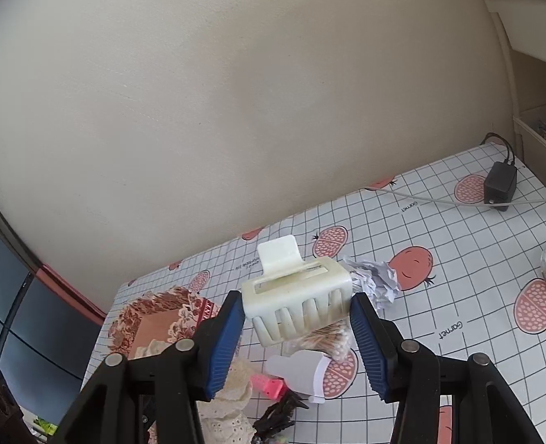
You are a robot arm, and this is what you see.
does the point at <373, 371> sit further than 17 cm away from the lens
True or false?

false

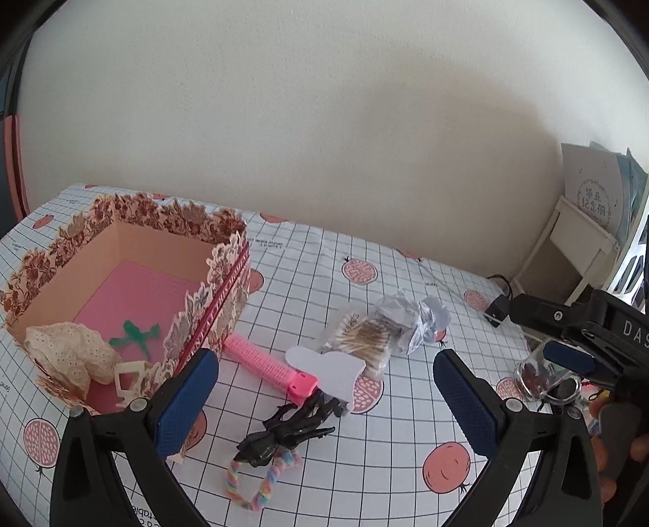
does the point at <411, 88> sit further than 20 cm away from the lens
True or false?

true

